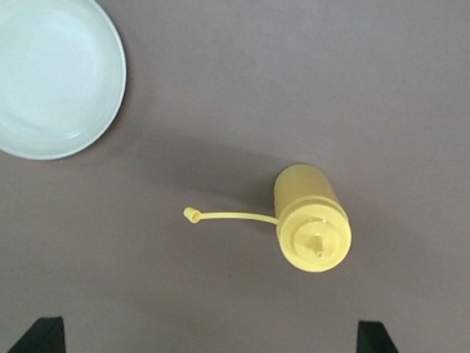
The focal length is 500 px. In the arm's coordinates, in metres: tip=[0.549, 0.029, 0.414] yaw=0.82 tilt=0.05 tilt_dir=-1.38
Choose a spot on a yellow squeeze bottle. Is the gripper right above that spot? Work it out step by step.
Yellow squeeze bottle: pixel (312, 223)
Where the gripper would land: (245, 147)
Gap right in the image ≈ 0.059 m
Gap up in the image ≈ -0.040 m
Image right, in the arm's axes = (cos(yaw), sin(yaw)) = (cos(0.82), sin(0.82)) = (0.682, 0.731)
Image up, in the arm's axes = (-sin(yaw), cos(yaw)) = (-0.731, 0.682)
Move = gap right * image right + gap up * image up = 0.059 * (0.682, 0.731) + (-0.040) * (-0.731, 0.682) = (0.069, 0.016) m
New position = tip + move = (0.549, 0.029) + (0.069, 0.016) = (0.618, 0.045) m
Distance to move = sqrt(0.069^2 + 0.016^2) = 0.071 m
Lined up (within 0.02 m)? 0.071 >= 0.02, so no
